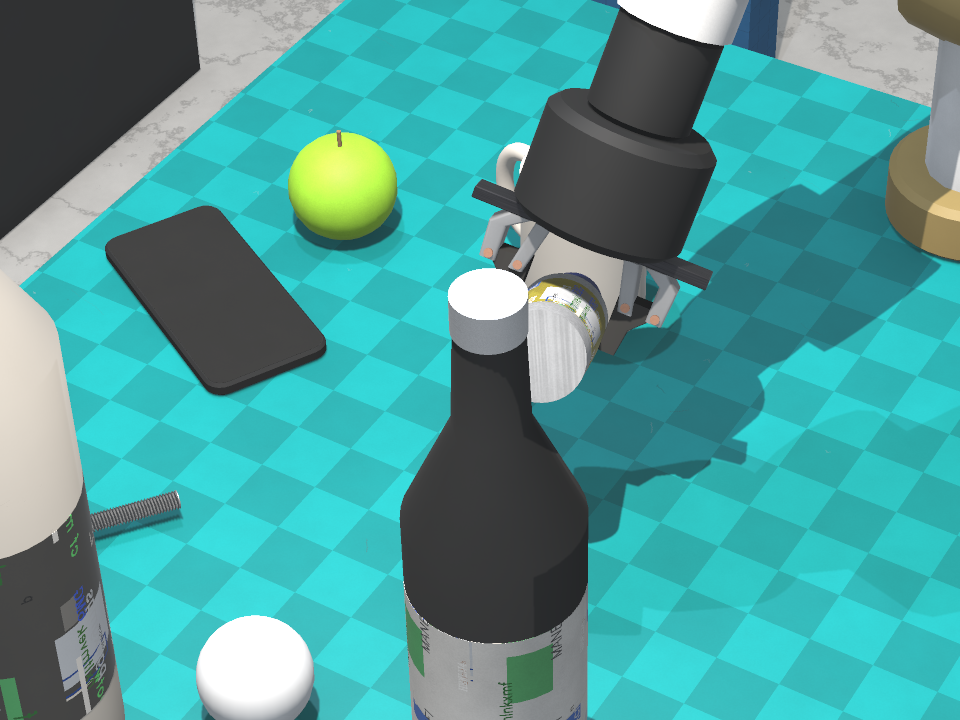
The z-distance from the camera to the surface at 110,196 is 3.0 m.
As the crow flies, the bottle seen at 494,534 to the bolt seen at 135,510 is 0.3 m.
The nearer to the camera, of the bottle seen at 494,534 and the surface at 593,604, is the bottle seen at 494,534.
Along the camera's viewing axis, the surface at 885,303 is 1.4 m out.
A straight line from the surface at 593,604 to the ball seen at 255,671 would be 0.2 m long.
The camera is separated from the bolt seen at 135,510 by 1.3 m.
